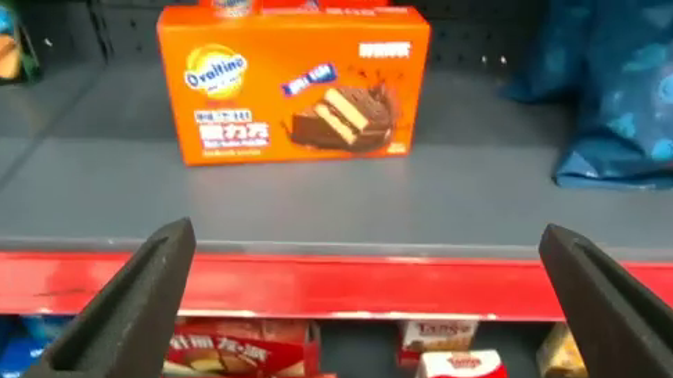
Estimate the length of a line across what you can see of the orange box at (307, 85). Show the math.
Physical size: about 18.2 cm
Edge pixels: (168, 85), (420, 85)
Apparent size = 420 - 168 = 252 px
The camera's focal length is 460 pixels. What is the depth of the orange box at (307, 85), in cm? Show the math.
Distance from the camera = focal length * physical size / apparent size = 460 * 18.2 / 252 = 33.2 cm
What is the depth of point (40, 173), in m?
0.334
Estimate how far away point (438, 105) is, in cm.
45.3
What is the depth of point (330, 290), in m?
0.292
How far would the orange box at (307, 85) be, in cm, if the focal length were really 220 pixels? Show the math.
Distance from the camera = focal length * physical size / apparent size = 220 * 18.2 / 252 = 15.9 cm
